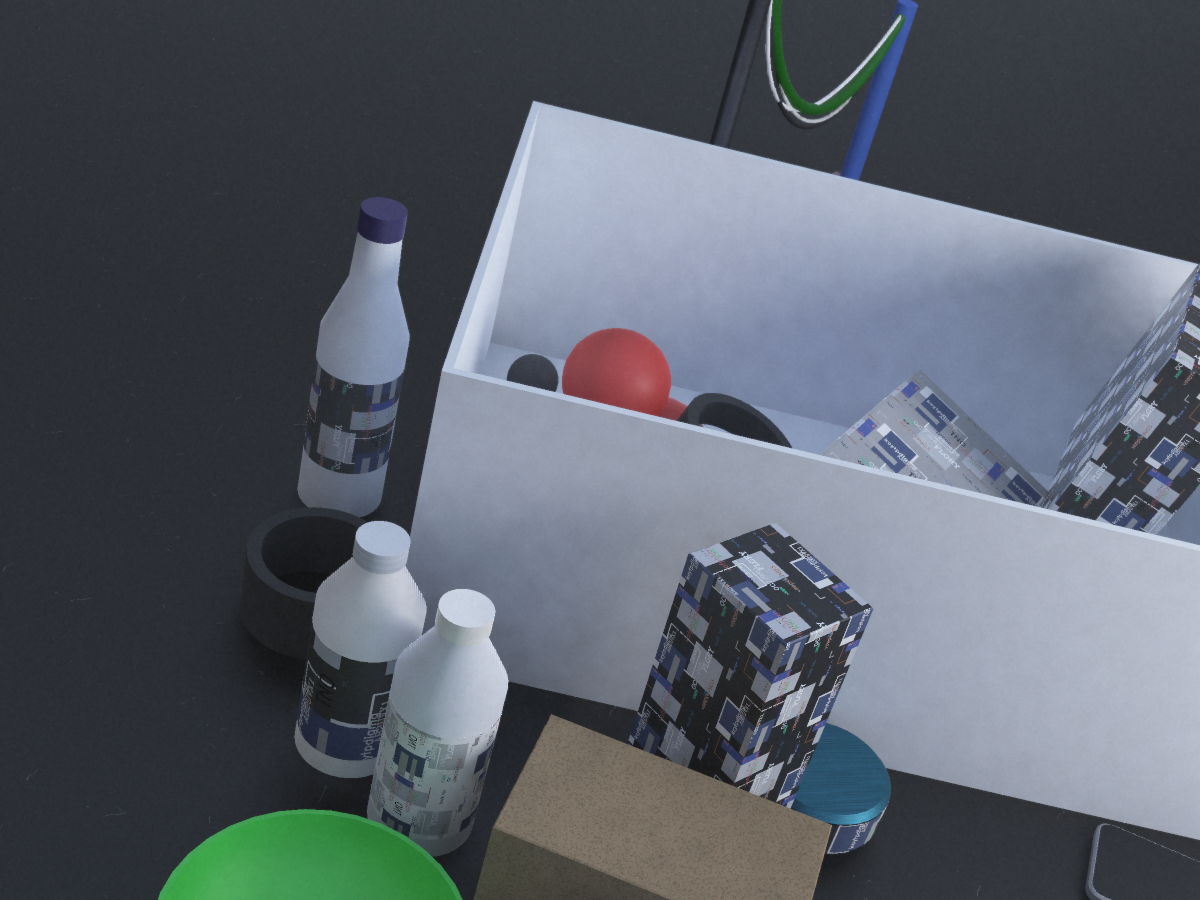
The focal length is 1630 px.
Looking at the ball at <534, 372> and the box at <750, 663>, what sits nearer the lens is the box.
The distance from the camera to the spot at <956, 335> is 132.1 centimeters.
The distance from the camera to the bottle at <357, 652> is 89.5 centimeters.
Relative to the camera, the spot at <801, 567> sits at a depth of 89.0 centimeters.
The distance between the lens and the spot at <1185, 263> is 126.8 centimeters.
Measured point to point, the bottle at <357, 652> and the box at <750, 663> are 21.6 centimeters apart.
The camera is separated from the spot at <497, 639> by 102.8 centimeters.
